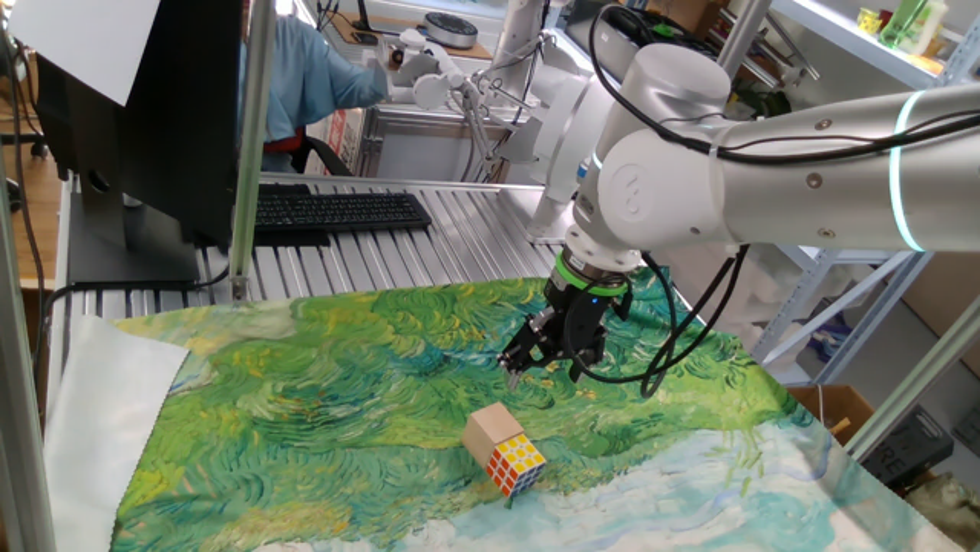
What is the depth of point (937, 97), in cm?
40.3
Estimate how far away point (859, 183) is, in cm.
42.0
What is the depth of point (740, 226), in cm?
49.8
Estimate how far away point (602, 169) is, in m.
0.580
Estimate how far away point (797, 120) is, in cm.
46.6
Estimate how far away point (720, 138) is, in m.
0.503
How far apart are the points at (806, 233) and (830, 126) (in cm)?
7.1
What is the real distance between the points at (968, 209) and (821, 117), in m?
0.108
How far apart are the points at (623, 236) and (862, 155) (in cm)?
19.7
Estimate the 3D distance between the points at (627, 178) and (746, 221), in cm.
10.4
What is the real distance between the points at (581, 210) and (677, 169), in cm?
23.9
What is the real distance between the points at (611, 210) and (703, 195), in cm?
8.8
